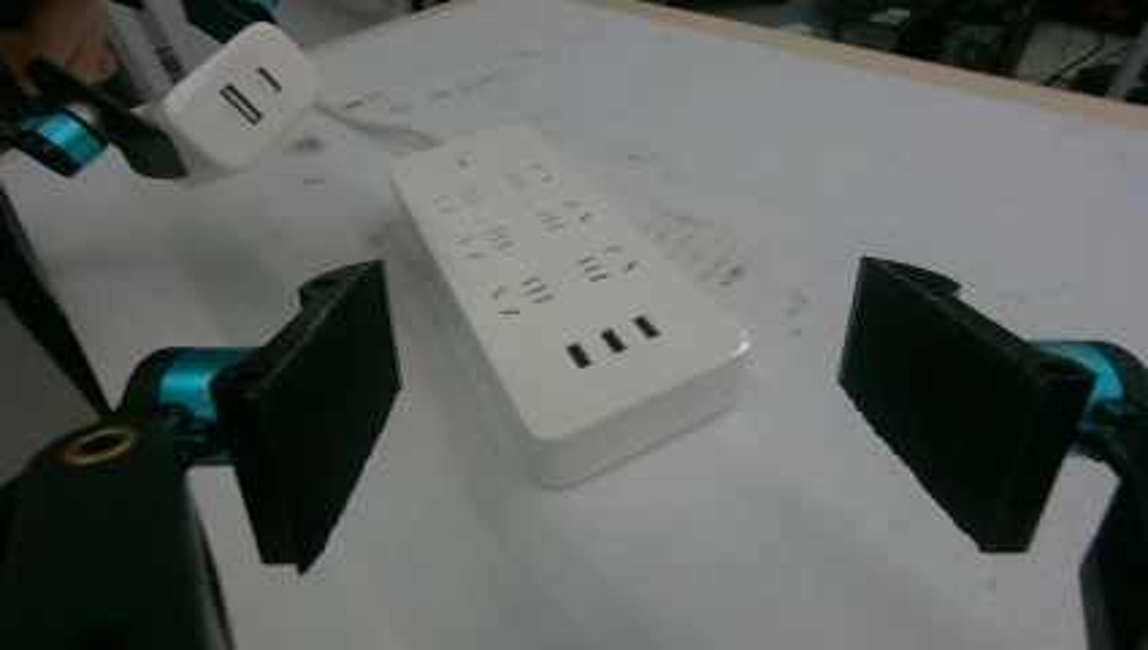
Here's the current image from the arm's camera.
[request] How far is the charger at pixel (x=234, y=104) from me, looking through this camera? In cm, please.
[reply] Estimated at 17.5 cm.
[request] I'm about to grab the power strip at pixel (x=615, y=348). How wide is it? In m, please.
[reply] I'd estimate 0.086 m.
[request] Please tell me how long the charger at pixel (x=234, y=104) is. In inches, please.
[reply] It's 1.9 in long.
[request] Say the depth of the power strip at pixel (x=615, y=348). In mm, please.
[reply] It's about 211 mm away.
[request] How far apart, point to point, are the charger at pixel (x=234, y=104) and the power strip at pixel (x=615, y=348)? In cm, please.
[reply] 14.3 cm
